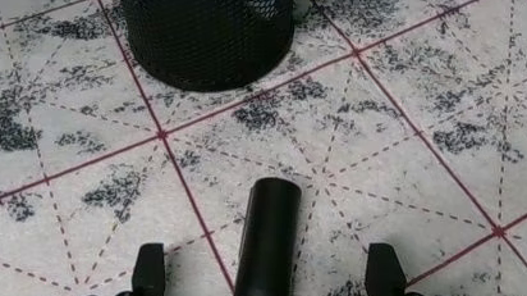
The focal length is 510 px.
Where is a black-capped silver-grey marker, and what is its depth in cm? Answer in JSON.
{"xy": [269, 231], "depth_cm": 18.1}
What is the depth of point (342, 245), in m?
0.19
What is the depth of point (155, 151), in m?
0.22
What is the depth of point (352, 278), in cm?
18.7
